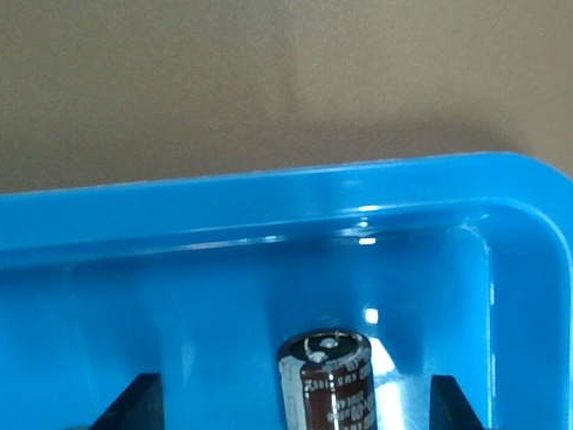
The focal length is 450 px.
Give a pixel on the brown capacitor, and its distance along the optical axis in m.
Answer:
(331,410), 0.128 m

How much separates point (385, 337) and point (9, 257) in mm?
127

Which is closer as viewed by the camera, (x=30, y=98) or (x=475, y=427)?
(x=475, y=427)

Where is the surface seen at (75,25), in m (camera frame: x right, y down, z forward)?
(-0.065, -0.059, 0.147)

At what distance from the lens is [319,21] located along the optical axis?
0.145 metres

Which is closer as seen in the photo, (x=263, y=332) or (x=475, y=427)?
(x=475, y=427)

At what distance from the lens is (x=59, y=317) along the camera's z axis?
0.515 ft

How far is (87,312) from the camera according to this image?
15.6 cm

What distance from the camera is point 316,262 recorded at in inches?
6.01

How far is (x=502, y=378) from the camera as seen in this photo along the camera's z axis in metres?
0.154

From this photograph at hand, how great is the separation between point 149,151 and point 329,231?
6.4 centimetres

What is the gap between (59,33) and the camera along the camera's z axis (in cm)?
14.7

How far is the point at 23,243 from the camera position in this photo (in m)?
0.123

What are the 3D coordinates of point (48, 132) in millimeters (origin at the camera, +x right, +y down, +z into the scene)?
(-75, -26, 151)

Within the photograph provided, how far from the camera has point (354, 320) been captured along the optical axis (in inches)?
6.11

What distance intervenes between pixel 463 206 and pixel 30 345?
147 millimetres

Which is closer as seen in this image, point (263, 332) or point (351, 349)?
point (351, 349)

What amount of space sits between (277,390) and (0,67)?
0.453 ft
